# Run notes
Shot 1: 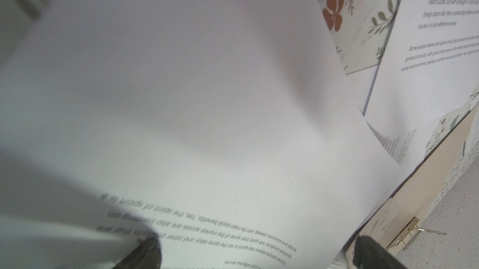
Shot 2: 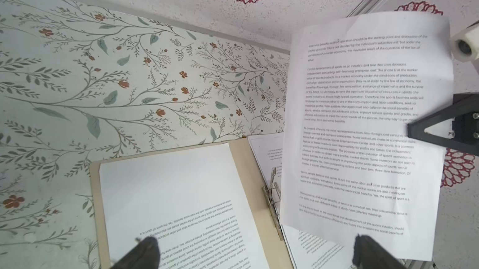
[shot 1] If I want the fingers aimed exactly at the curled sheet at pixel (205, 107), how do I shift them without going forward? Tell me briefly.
Just 1.8 cm to the left and 6.2 cm up.
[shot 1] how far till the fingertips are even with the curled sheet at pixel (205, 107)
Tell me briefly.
It's 0.6 cm.
